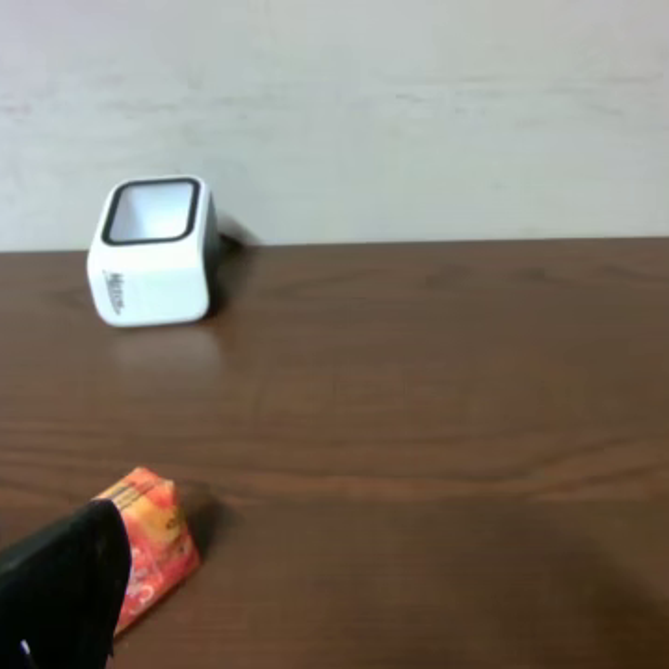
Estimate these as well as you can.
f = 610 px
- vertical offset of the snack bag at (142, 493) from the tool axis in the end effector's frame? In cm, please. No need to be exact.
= down: 10
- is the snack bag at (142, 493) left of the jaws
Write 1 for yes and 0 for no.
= 1
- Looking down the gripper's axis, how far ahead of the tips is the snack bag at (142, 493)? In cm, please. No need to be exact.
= 13
